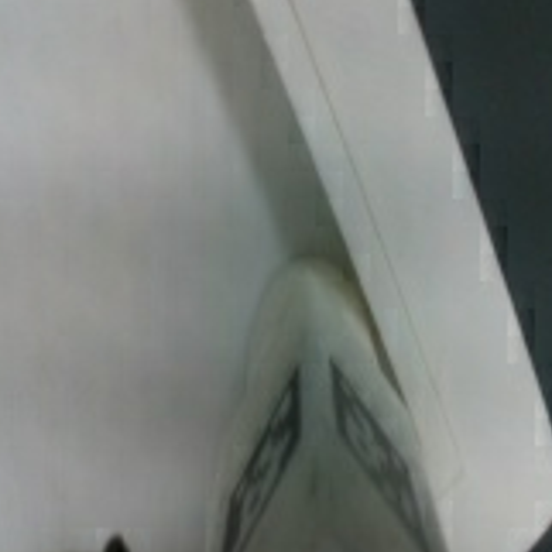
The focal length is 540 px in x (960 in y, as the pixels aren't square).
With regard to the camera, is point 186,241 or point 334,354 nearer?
point 334,354

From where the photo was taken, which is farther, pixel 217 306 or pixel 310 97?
pixel 217 306

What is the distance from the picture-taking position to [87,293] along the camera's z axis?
0.485ft

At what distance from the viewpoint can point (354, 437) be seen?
87 millimetres

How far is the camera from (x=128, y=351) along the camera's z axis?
0.491 feet

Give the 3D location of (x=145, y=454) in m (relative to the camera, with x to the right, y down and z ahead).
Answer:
(-0.036, 0.028, 0.153)

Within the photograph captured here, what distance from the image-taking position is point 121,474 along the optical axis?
0.154m

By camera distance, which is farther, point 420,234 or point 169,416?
point 169,416

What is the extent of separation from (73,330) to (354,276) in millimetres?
75

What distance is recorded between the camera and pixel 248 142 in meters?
0.142

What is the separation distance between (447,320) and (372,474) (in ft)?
0.156

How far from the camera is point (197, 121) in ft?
0.463

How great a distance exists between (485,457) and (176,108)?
0.298ft

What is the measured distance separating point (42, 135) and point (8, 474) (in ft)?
0.178

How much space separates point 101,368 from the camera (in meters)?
0.150

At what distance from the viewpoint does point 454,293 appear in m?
0.120

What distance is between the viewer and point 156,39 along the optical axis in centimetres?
13.9

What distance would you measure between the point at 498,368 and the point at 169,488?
0.090 m

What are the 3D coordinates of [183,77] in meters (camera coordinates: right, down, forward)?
(-0.023, -0.028, 0.140)

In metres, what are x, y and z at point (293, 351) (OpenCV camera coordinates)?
(0.003, 0.008, 0.107)

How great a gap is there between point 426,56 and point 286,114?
4.0 cm

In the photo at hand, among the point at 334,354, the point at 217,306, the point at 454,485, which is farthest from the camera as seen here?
the point at 217,306

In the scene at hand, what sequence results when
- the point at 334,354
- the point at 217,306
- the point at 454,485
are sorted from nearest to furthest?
the point at 334,354 < the point at 454,485 < the point at 217,306
